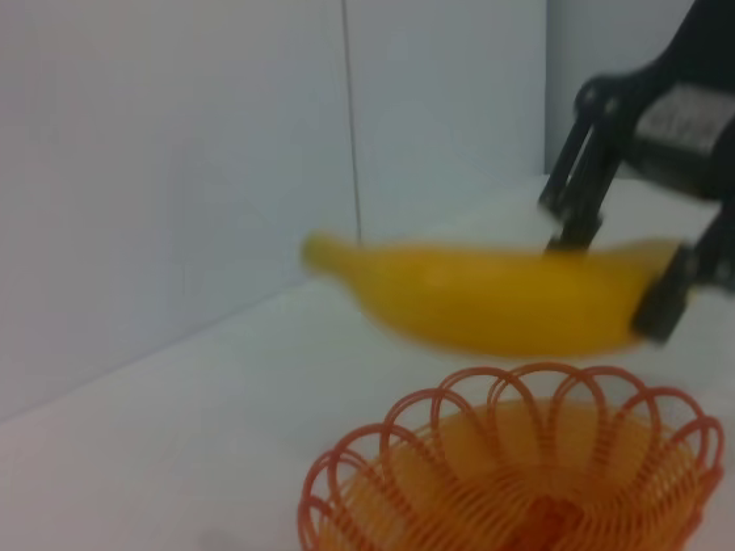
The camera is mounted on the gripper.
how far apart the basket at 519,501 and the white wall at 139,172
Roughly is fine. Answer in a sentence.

The distance from the basket at 519,501 to the white wall at 139,172 is 30 centimeters.

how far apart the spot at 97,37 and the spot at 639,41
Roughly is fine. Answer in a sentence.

The distance from the spot at 97,37 to the spot at 639,41 is 63 centimeters.

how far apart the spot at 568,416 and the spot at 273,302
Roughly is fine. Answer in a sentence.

The distance from the spot at 568,416 to the spot at 273,302 is 30 centimeters.

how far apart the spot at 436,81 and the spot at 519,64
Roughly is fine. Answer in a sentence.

The distance from the spot at 436,81 to the spot at 519,64 is 17 centimeters.

